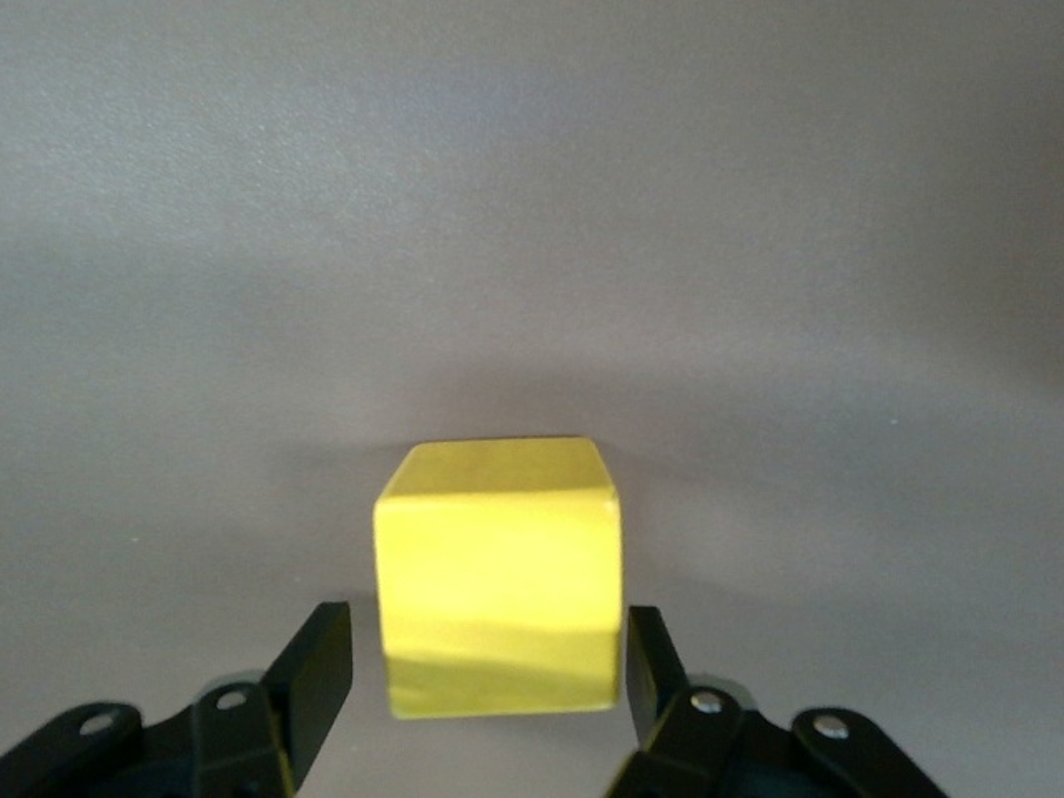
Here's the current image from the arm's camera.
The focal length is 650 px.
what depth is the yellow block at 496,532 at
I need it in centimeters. About 12.7 centimeters.
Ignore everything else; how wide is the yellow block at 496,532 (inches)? roughly 1.9 inches
